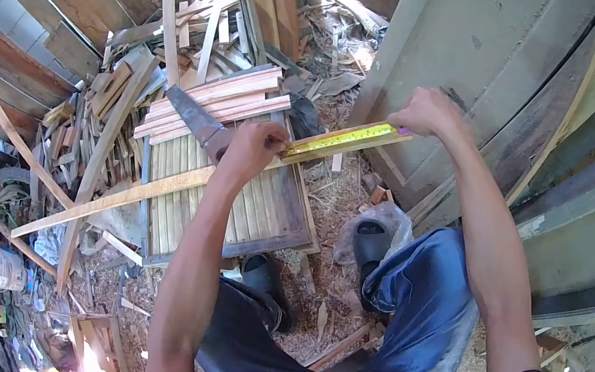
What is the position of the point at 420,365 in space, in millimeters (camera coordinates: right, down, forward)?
(174, 256, 291)

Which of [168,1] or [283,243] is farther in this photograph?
[168,1]

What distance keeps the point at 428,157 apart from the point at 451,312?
41.4cm

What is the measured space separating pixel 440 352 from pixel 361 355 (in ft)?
0.789

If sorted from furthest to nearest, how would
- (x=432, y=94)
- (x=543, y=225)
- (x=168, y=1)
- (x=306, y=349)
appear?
(x=306, y=349), (x=168, y=1), (x=543, y=225), (x=432, y=94)

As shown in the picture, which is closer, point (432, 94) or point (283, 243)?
point (432, 94)

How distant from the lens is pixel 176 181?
19.43 inches

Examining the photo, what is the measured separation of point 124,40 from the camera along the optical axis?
0.841 m

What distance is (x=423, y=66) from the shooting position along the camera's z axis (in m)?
0.504

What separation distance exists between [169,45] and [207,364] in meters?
0.796

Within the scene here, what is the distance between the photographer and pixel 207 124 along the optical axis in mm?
506

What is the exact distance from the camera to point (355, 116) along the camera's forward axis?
0.779 meters

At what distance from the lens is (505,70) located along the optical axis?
33.8 cm

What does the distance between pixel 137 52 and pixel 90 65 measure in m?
0.301

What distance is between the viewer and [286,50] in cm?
92.3

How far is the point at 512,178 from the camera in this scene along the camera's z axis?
15.56 inches

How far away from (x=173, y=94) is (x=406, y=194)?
658 millimetres

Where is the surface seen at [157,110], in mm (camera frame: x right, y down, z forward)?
(-338, -181, 567)

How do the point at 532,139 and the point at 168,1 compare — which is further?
the point at 168,1

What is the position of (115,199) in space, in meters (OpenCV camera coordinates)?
(-0.428, 0.030, 0.524)

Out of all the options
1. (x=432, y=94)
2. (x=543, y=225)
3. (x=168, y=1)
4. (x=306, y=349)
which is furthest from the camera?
(x=306, y=349)

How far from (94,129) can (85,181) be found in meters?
0.214

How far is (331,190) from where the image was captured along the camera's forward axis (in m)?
0.823
